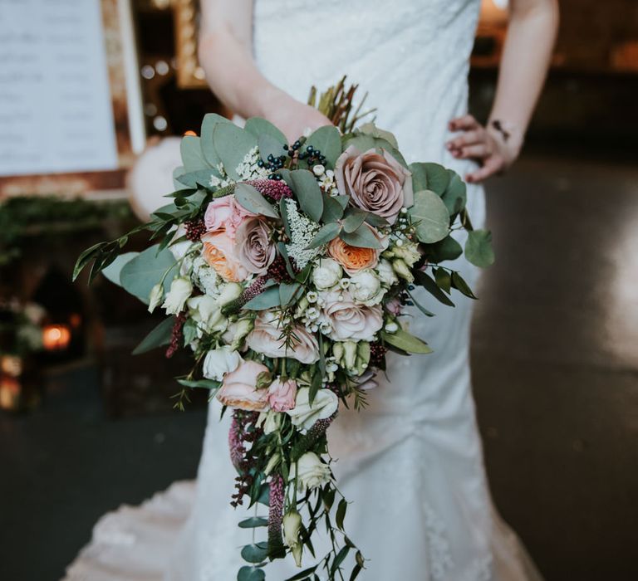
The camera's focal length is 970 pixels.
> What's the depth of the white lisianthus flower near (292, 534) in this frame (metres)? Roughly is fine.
Somewhere near 0.86 m.
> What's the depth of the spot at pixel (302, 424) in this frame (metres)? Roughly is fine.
Somewhere near 0.87 m.
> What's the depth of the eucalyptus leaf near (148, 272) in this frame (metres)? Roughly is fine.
Somewhere near 0.95 m.
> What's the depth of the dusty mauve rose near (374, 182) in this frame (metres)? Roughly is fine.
Somewhere near 0.86 m.
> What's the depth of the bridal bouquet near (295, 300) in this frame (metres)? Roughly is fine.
Somewhere near 0.85 m.
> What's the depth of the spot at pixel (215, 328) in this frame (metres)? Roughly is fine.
Somewhere near 0.87 m.
